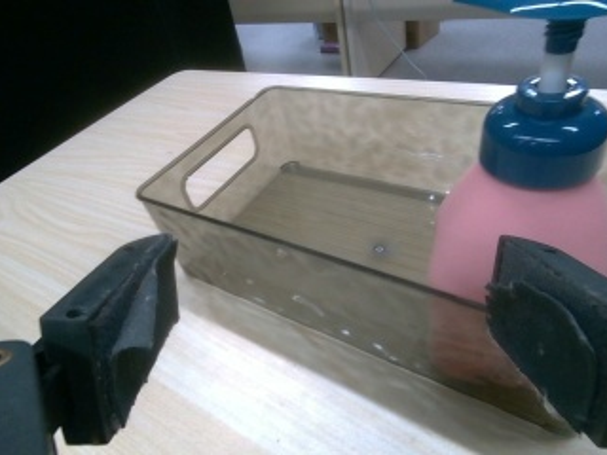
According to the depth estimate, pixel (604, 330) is 7 cm from the camera.
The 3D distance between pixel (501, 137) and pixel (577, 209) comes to 3 cm.
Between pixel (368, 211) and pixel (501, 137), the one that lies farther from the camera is pixel (368, 211).
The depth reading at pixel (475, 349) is 17 cm.
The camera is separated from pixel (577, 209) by 14 cm.
